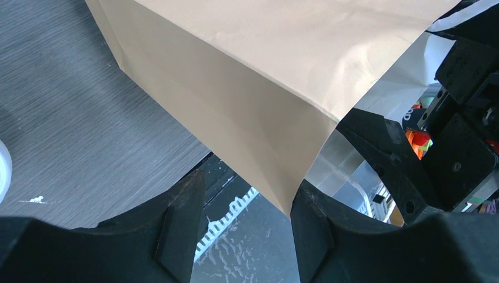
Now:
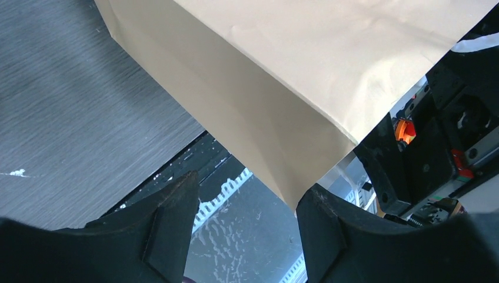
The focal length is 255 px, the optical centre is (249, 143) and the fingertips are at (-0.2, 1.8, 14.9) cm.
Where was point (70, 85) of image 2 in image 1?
[85, 115]
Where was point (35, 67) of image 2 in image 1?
[53, 101]
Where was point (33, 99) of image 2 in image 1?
[51, 130]
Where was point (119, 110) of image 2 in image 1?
[129, 136]
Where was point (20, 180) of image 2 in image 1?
[39, 206]
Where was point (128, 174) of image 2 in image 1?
[138, 197]
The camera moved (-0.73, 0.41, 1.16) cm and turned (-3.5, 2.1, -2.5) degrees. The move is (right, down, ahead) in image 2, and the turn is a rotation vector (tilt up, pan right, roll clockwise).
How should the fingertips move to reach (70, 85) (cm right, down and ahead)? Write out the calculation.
Same point in image 1: (85, 115)
Lens distortion: small
Without the rotation = (85, 115) rotated by (3.5, -2.1, 2.5) degrees = (72, 91)
Disparity in y = 91 - 85 = 6 px, too small to triangulate
Depth by eye ~ 26.3 cm
Right of the camera ~ -18.7 cm
Down from the camera ~ -6.1 cm
From the fingertips = (right, down, depth) - fingertips = (-18.7, -6.1, 26.3) - (-0.2, 1.8, 14.9) = (-18.5, -7.9, 11.4) cm
Between the fingers? no
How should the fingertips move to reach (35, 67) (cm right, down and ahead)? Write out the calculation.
Same point in image 1: (53, 101)
Lens distortion: small
Without the rotation = (53, 101) rotated by (3.5, -2.1, 2.5) degrees = (37, 74)
Disparity in y = 74 - 67 = 7 px, too small to triangulate
Depth by eye ~ 24.2 cm
Right of the camera ~ -20.6 cm
Down from the camera ~ -7.3 cm
From the fingertips = (right, down, depth) - fingertips = (-20.6, -7.3, 24.2) - (-0.2, 1.8, 14.9) = (-20.4, -9.1, 9.3) cm
Between the fingers? no
